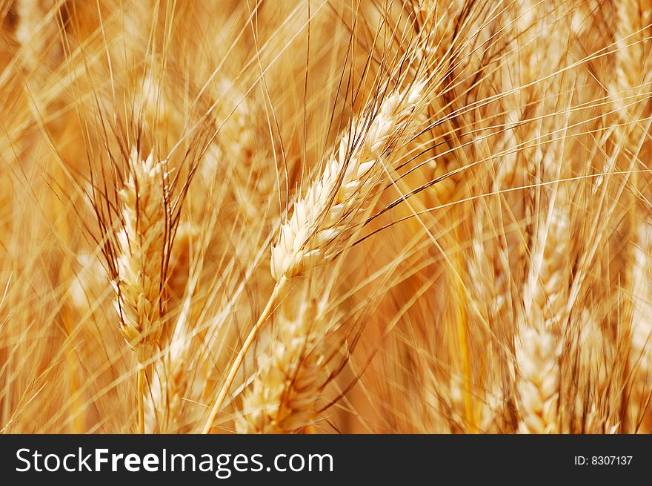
Depth of the spot at column 125, row 392 from the viewer? Use a full sentence. Answer: The camera sees the spot at column 125, row 392 at a depth of 0.26 meters.
Which has the lower depth value, the spot at column 639, row 250 or the wheat spikelet at pixel column 141, row 253? Use a full sentence. Answer: Comparing the spot at column 639, row 250 with the wheat spikelet at pixel column 141, row 253, the nearer to the camera is the wheat spikelet at pixel column 141, row 253.
So is the spot at column 640, row 352 further from the camera than 0.49 meters, would you say? Answer: No.
Check whether the distance from the camera to the spot at column 530, row 320 exceeds 0.4 meters. Answer: No.
